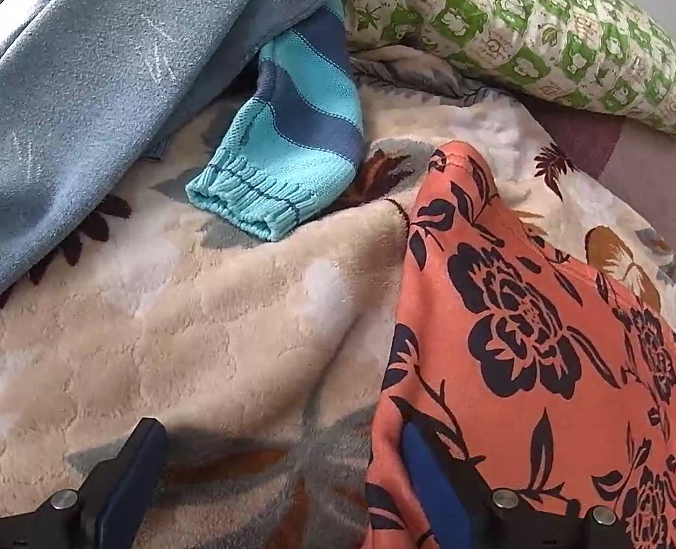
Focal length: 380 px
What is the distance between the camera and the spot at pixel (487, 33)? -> ~25.7 centimetres
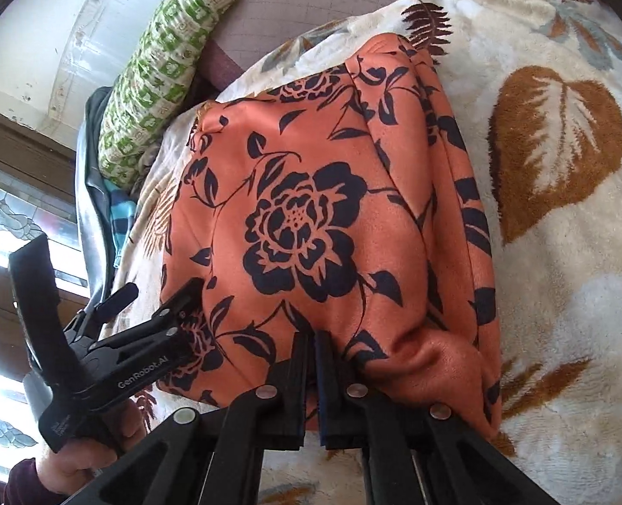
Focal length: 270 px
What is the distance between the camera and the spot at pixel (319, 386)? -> ~8.1 centimetres
